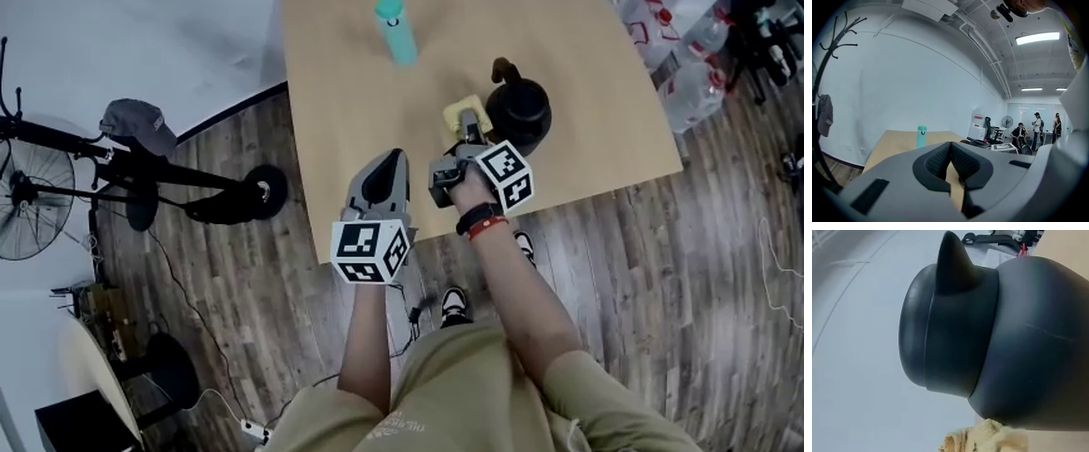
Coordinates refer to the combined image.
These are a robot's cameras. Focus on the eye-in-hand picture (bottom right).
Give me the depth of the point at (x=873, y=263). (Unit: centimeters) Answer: ~167.8 cm
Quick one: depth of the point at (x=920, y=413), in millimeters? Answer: ~849 mm
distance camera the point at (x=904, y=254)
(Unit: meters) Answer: ~1.760 m
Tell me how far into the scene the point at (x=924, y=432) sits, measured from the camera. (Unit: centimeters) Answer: ~78.5 cm
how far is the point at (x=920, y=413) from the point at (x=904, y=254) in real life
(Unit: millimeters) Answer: ~1831 mm
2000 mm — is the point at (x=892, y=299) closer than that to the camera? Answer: Yes
